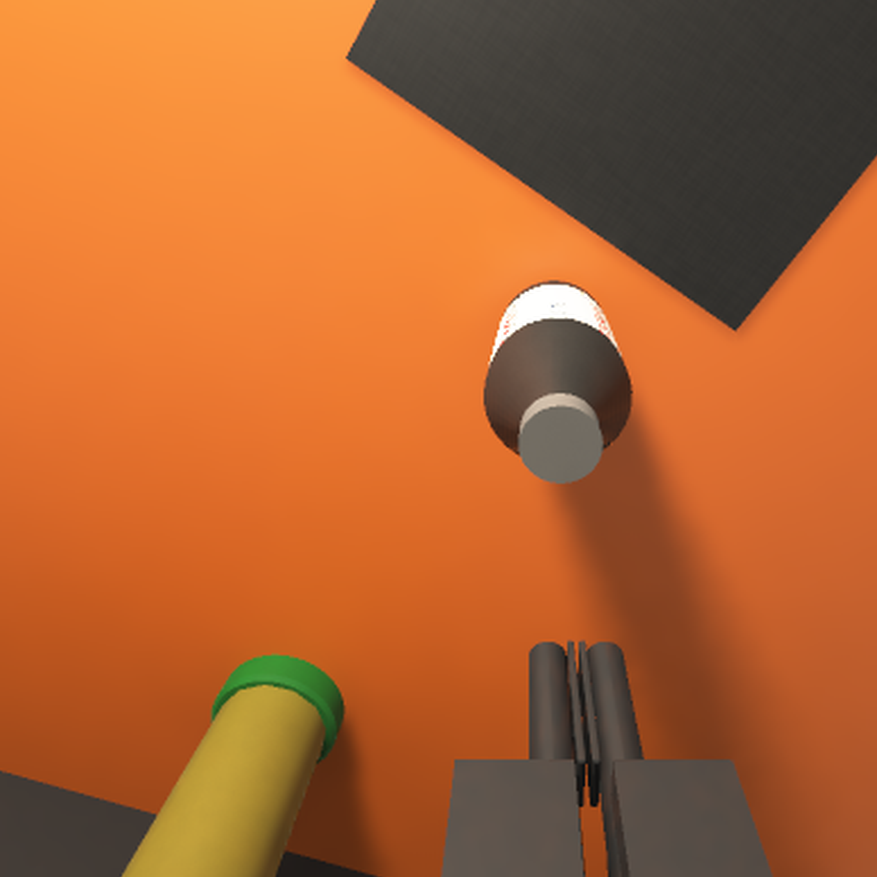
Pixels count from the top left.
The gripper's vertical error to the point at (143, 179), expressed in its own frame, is 0.08 meters up.
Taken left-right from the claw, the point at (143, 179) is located 0.22 meters to the left.
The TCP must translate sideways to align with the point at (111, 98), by 0.23 meters to the left.
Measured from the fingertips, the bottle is 0.13 meters away.
